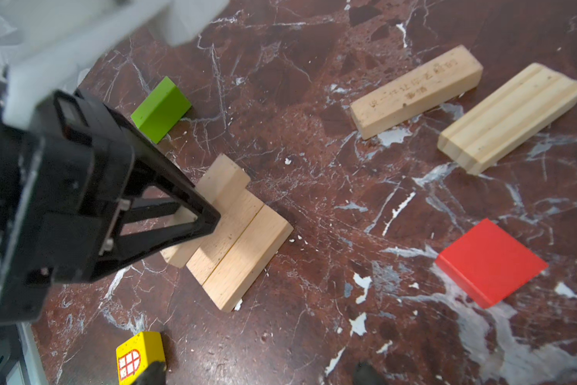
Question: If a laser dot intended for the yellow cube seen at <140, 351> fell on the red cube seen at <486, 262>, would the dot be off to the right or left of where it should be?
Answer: right

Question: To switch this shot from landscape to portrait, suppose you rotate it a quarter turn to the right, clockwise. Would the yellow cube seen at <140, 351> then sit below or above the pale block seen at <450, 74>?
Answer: above

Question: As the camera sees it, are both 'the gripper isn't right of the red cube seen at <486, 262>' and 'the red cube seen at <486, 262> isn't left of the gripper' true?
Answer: yes

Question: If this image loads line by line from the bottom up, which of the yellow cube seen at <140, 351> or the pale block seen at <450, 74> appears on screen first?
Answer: the yellow cube

